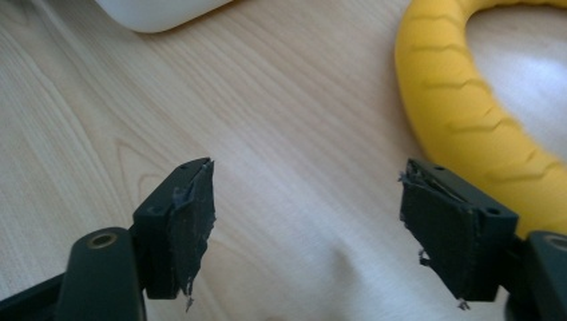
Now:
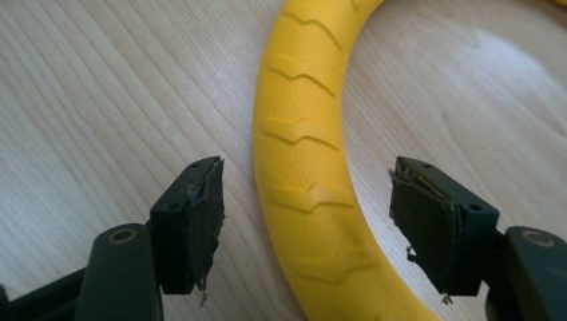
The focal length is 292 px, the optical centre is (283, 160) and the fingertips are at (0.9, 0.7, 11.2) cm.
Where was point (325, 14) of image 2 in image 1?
[450, 10]
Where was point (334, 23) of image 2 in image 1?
[457, 16]
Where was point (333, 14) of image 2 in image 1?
[454, 10]
